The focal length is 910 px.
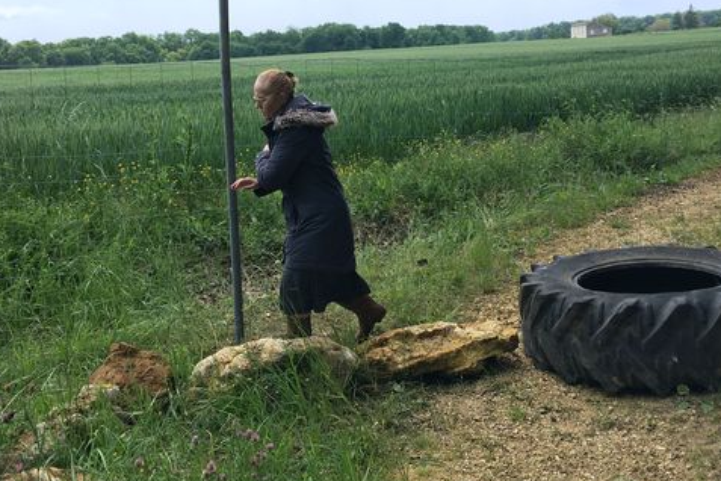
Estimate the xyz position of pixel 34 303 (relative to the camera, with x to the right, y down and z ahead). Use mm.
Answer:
(-2083, 400, 5857)

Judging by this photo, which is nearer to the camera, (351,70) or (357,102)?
(357,102)

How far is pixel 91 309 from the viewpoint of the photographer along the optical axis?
570 cm

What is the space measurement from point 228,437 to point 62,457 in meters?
0.62

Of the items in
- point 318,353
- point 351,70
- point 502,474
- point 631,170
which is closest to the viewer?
point 502,474

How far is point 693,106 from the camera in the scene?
1555 cm

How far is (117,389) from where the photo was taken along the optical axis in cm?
401

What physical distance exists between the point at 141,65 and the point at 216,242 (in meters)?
17.4

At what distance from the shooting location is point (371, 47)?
52.9 meters

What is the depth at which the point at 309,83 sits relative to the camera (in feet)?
55.3

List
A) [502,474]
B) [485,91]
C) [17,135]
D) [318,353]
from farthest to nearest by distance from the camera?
1. [485,91]
2. [17,135]
3. [318,353]
4. [502,474]

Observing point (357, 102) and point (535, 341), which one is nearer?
point (535, 341)

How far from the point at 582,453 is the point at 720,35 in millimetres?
51120

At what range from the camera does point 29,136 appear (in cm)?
829

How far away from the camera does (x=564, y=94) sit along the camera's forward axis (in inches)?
540

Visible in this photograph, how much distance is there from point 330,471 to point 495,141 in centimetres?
837

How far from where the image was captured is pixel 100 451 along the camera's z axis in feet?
10.9

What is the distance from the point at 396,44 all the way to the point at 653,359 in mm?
53833

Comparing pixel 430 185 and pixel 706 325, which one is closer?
pixel 706 325

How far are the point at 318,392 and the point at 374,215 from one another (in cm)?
428

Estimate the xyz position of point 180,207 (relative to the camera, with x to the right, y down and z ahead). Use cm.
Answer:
(-147, -27, 750)

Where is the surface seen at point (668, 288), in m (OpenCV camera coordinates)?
(1.72, 0.27, 5.07)

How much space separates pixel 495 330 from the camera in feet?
15.3
